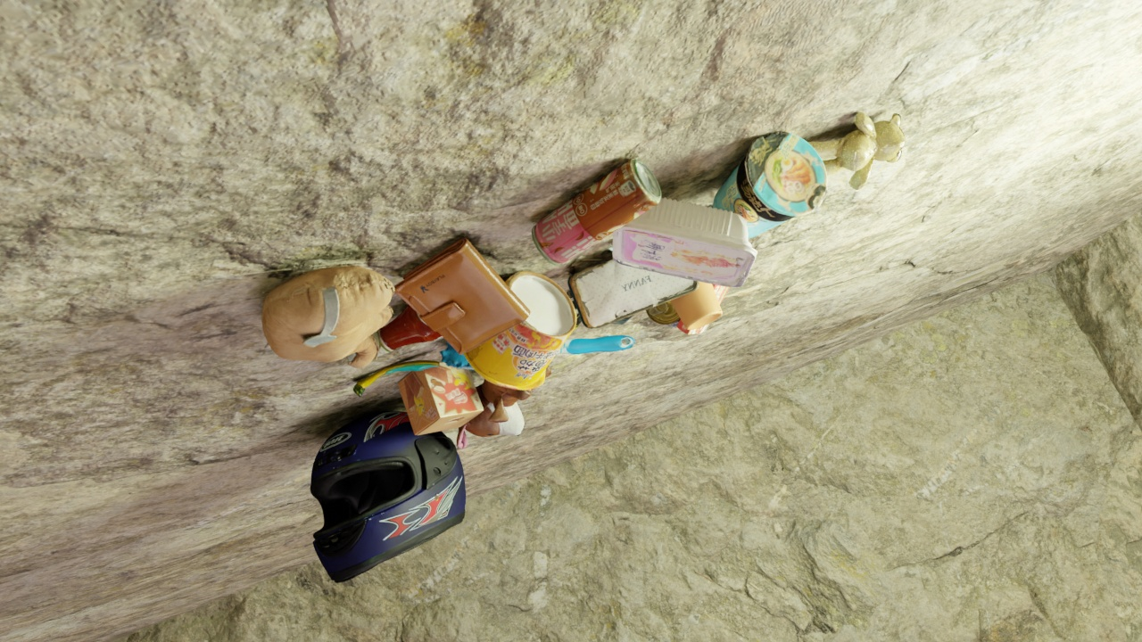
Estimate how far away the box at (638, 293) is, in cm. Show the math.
Opposite edges: (584, 324), (695, 281)
Physical span: about 16.8 cm
Apparent span = sqrt((695 - 584)^2 + (324 - 281)^2) = 119 px
Focal length: about 820 px
Depth = focal length * physical span / apparent span = 820 * 16.8 / 119 = 115.8 cm
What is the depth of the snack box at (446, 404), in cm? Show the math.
Opposite edges: (405, 409), (475, 387)
Physical span: about 11.9 cm
Apparent span = sqrt((475 - 405)^2 + (409 - 387)^2) = 73 px
Depth = focal length * physical span / apparent span = 820 * 11.9 / 73 = 133.7 cm
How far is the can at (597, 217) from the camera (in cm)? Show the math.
Opposite edges: (539, 251), (653, 174)
Physical span: about 15.4 cm
Apparent span = sqrt((653 - 539)^2 + (251 - 174)^2) = 138 px
Depth = focal length * physical span / apparent span = 820 * 15.4 / 138 = 91.5 cm
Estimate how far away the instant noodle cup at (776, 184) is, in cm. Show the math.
Opposite edges: (816, 150), (748, 234)
Physical span: about 13.4 cm
Apparent span = sqrt((816 - 748)^2 + (234 - 150)^2) = 108 px
Depth = focal length * physical span / apparent span = 820 * 13.4 / 108 = 101.7 cm
